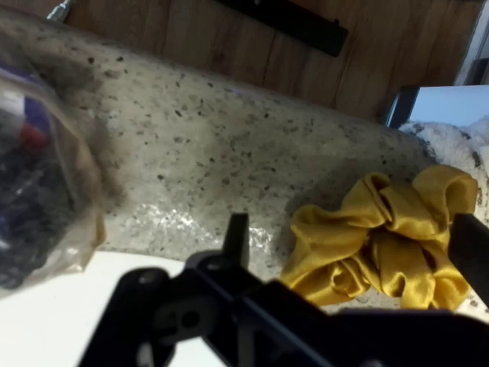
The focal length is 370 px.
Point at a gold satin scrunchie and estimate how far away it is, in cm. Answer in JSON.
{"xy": [374, 243], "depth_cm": 19.3}
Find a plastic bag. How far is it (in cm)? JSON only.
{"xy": [27, 232], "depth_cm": 13.6}
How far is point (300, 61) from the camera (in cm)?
102.0
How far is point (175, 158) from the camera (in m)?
0.18
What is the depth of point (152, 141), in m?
0.18
